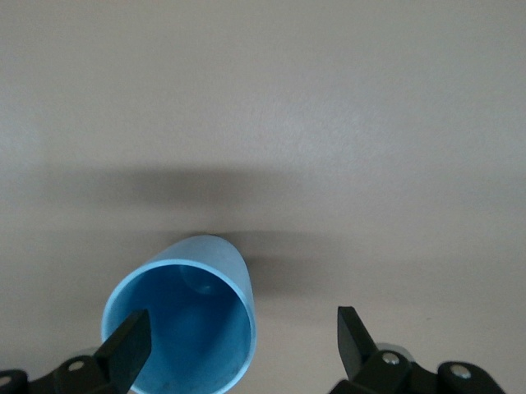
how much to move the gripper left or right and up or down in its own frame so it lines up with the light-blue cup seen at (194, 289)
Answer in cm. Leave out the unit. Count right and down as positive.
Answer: (-4.6, 2.6)
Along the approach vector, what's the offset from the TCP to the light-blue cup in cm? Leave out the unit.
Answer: 9.4
